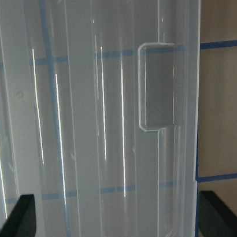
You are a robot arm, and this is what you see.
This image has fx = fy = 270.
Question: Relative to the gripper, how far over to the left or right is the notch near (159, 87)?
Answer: right: 9.3 cm

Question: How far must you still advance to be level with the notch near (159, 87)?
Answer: 29.6 cm

